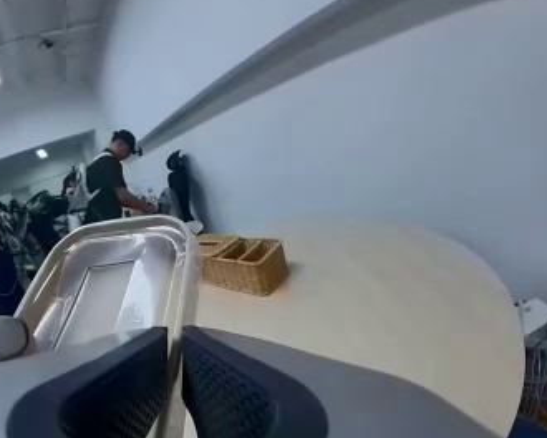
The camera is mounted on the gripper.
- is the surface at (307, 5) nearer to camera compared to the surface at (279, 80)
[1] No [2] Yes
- 2
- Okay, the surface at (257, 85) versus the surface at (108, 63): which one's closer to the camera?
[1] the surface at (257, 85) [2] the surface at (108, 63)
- 1
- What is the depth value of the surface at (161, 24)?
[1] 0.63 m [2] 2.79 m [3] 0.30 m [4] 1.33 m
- 4
